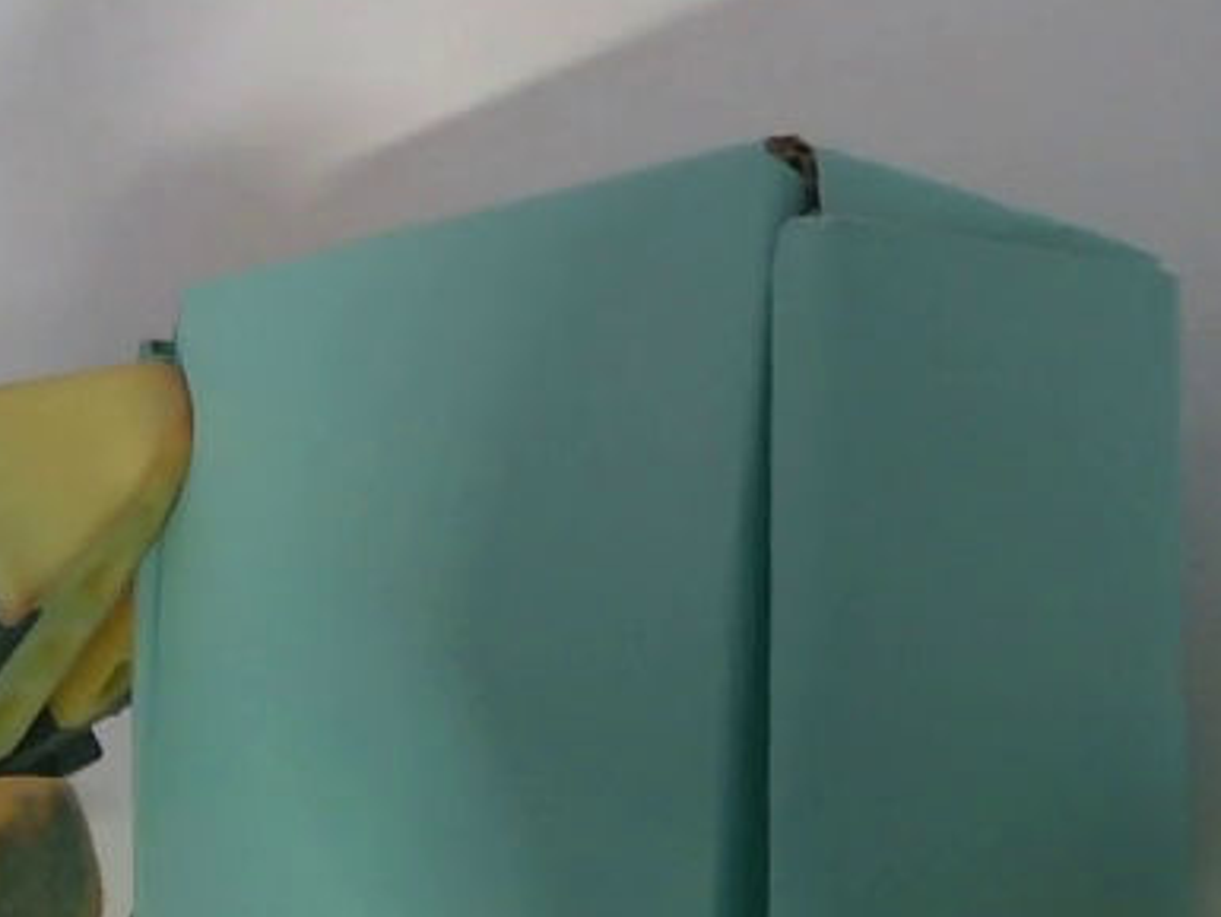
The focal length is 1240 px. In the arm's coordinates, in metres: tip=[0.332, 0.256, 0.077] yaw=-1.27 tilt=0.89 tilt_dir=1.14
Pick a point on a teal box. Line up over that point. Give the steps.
Teal box: at (661, 756)
Spot straight below the gripper: (692, 860)
Error right in the image ≈ 0.007 m (measured parallel to the ground, though from here the point appears left of the landing spot)
Error up in the image ≈ 0.009 m
Image right, in the arm's axes = (cos(yaw), sin(yaw)) = (cos(-1.27), sin(-1.27)) = (0.296, -0.955)
Image up, in the arm's axes = (-sin(yaw), cos(yaw)) = (0.955, 0.296)
Move = error right × image right + error up × image up = 0.007 × (0.296, -0.955) + 0.009 × (0.955, 0.296) = (0.011, -0.004) m
Goal = tip + move = (0.332, 0.256) + (0.011, -0.004) = (0.343, 0.252) m
Distance to move = √(0.011² + (-0.004)²) = 0.012 m
Already lined up (within 0.02 m)? 0.012 < 0.02, so yes
